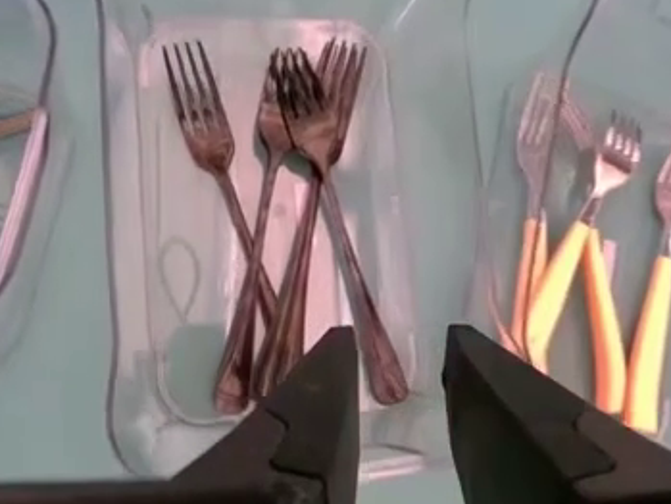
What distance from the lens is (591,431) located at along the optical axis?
6.9cm

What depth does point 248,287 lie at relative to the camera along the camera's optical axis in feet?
1.12

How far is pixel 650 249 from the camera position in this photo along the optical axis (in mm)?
408

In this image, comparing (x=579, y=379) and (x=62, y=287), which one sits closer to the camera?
(x=62, y=287)

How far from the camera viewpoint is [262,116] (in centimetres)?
35.3

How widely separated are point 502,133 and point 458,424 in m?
0.33

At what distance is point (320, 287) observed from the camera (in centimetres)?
35.2

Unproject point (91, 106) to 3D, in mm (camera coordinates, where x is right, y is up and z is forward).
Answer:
(-133, 79, 343)

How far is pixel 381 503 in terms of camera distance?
1.127 ft

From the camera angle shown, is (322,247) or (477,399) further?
(322,247)

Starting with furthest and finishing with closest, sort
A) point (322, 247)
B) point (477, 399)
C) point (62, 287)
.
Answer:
point (322, 247) → point (62, 287) → point (477, 399)

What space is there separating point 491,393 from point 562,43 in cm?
39.3

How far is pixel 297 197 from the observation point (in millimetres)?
355

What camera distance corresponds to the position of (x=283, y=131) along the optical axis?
352 mm

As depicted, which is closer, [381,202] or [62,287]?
[62,287]

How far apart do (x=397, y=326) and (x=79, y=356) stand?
0.17m

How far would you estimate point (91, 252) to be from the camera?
1.085ft

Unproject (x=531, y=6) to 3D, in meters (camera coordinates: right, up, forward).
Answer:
(0.129, 0.162, 0.416)

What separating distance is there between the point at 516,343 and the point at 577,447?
312mm

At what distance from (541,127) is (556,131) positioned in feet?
0.04

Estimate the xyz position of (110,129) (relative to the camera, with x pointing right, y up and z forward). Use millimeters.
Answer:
(-123, 67, 343)

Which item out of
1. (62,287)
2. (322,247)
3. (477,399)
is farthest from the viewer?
(322,247)

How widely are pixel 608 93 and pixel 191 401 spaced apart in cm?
32.9
